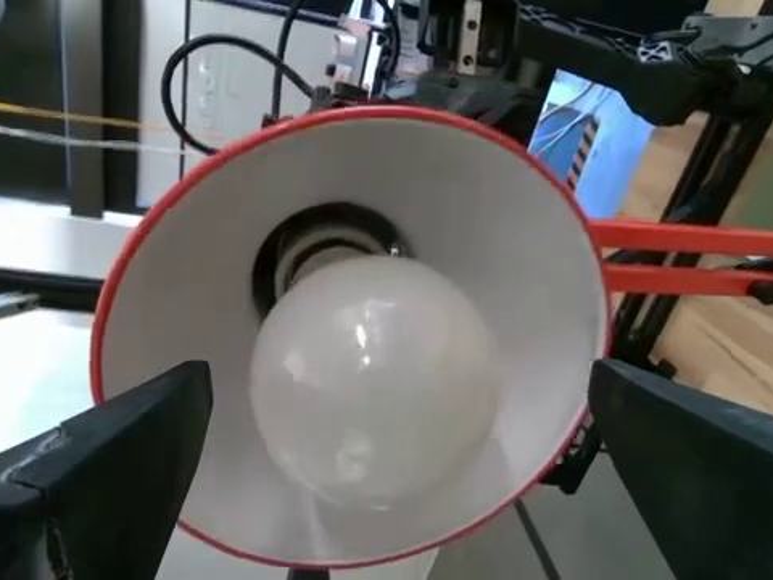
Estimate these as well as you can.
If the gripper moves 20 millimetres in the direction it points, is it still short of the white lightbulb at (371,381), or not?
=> No.
